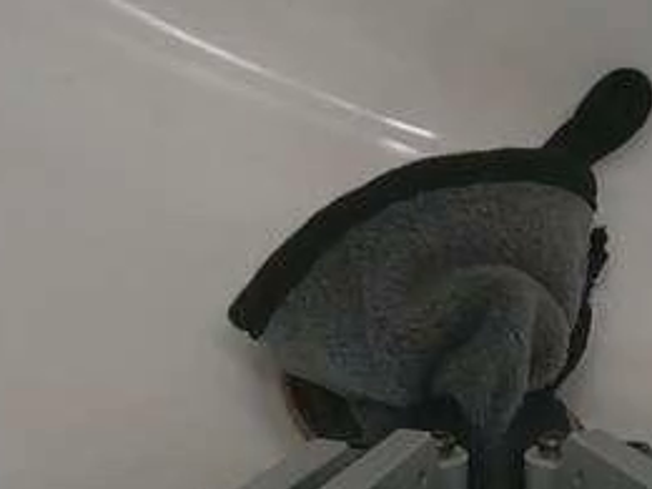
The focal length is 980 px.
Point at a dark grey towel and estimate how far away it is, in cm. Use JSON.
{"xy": [427, 299], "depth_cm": 19.3}
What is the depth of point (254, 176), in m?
0.26
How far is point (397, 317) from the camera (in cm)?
19.4
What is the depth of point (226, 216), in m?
0.26
